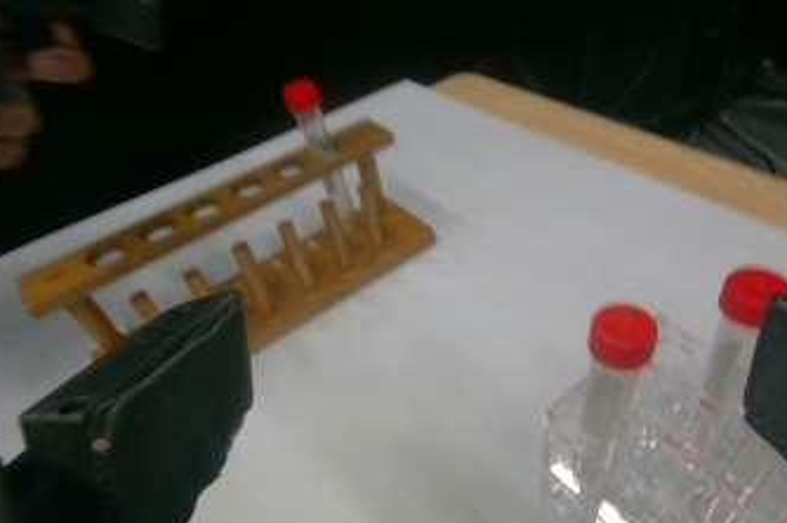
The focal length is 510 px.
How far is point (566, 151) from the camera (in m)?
0.48
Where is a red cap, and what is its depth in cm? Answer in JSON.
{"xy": [623, 326], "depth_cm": 16.3}
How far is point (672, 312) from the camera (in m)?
0.33
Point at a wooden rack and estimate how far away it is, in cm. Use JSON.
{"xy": [291, 283], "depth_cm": 36.1}
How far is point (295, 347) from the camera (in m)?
0.34
